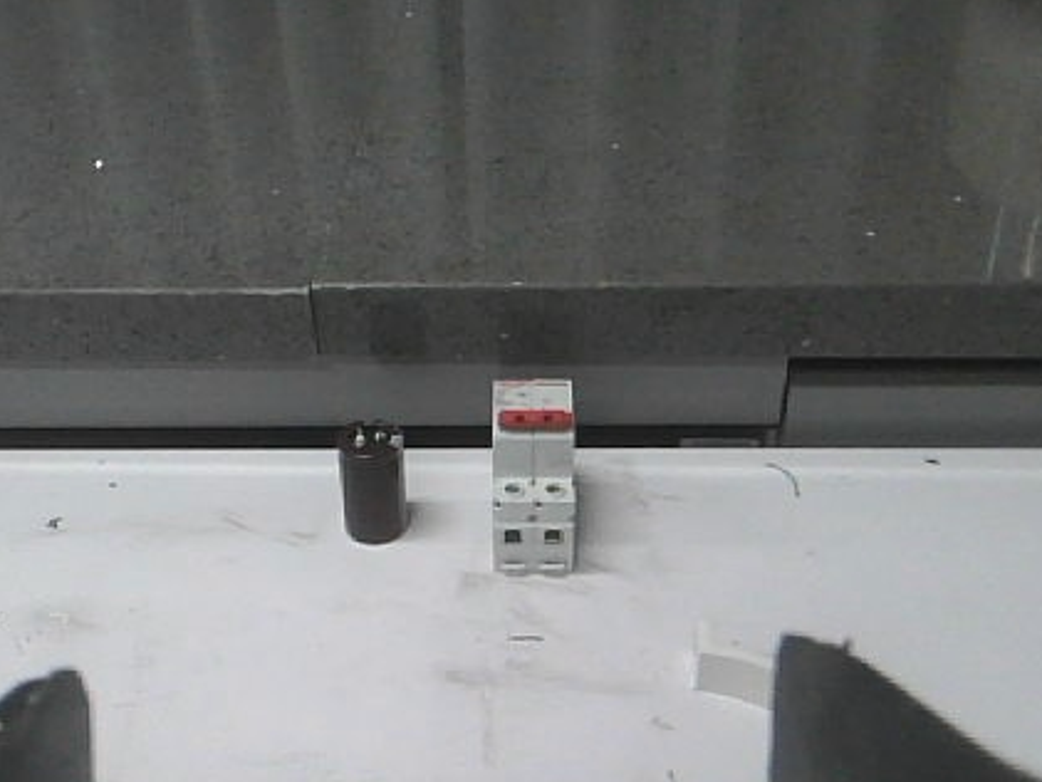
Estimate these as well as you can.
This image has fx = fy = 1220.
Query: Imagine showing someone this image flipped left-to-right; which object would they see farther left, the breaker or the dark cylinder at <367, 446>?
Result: the breaker
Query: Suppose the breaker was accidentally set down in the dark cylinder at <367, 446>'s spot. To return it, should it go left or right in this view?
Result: right
